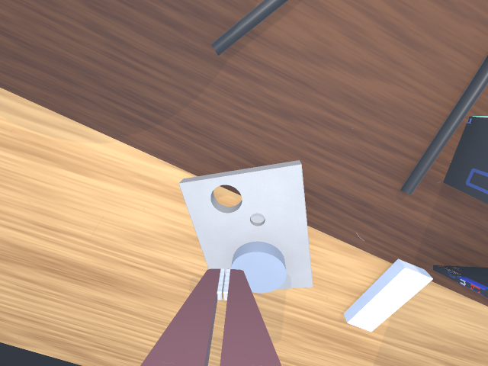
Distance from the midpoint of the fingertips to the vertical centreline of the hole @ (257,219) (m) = 0.019
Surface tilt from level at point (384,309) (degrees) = 0
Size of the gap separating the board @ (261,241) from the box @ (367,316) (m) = 0.045
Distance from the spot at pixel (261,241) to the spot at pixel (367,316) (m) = 0.111
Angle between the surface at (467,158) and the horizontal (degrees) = 90
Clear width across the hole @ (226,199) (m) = 0.021
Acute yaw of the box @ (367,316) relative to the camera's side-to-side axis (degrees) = 68
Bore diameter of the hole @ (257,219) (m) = 0.010
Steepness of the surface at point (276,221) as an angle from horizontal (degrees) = 0
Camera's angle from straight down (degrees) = 24
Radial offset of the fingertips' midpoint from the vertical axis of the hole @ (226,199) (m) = 0.026
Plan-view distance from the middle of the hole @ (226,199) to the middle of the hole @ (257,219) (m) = 0.026
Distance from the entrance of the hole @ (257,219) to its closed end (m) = 0.003
